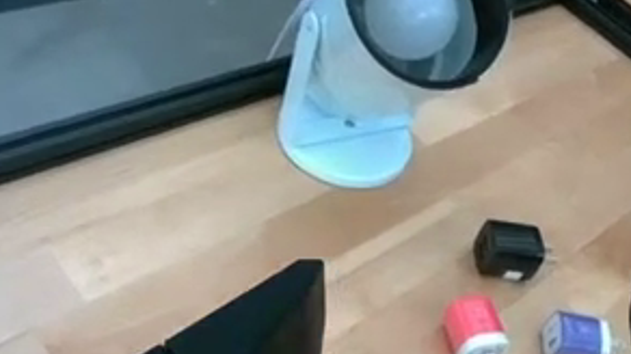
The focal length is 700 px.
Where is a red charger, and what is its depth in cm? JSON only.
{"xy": [478, 342], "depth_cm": 42.1}
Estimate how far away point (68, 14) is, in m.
1.842
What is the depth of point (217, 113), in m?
0.518
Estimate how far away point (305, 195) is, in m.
0.493
